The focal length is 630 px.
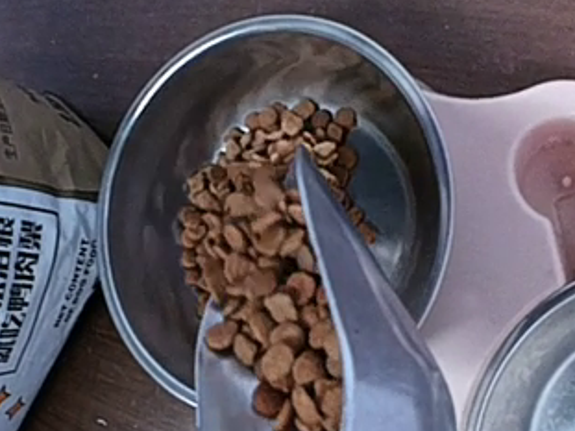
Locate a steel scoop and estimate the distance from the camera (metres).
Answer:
[354,406], 0.086 metres

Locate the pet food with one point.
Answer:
(261, 283)

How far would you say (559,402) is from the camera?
0.193 meters

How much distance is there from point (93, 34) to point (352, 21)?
6.51 inches

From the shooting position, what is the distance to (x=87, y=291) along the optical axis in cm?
28.3

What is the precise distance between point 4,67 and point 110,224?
22.1 cm

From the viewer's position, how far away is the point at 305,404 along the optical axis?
14.2 centimetres

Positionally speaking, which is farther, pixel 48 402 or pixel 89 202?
pixel 48 402

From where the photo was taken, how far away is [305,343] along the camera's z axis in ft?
0.512

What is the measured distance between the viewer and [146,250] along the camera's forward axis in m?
0.249

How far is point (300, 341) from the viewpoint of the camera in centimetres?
15.5

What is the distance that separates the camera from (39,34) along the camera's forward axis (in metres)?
0.382

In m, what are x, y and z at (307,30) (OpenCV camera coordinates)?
(0.007, -0.062, 0.205)

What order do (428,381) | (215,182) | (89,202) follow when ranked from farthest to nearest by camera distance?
(89,202)
(215,182)
(428,381)

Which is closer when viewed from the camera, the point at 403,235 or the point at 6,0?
the point at 403,235

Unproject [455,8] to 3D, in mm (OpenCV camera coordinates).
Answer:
(74, -92, 261)

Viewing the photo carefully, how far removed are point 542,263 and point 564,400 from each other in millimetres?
54

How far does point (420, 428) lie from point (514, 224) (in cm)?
10.6

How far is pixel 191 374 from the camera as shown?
220 millimetres
